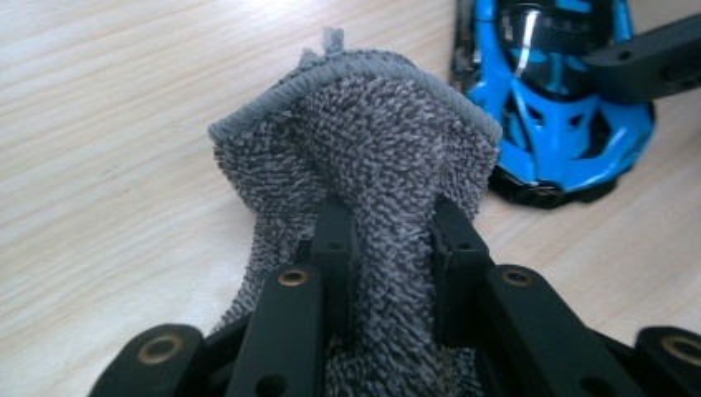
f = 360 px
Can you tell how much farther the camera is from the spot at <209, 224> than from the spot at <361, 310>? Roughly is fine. about 50 mm
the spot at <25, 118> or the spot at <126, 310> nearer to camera the spot at <126, 310>
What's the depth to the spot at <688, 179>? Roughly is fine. about 141 mm
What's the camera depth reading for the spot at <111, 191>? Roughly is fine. about 129 mm
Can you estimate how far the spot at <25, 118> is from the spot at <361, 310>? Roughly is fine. about 152 mm
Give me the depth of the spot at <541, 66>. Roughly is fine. about 127 mm
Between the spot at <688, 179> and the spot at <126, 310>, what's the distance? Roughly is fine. about 212 mm
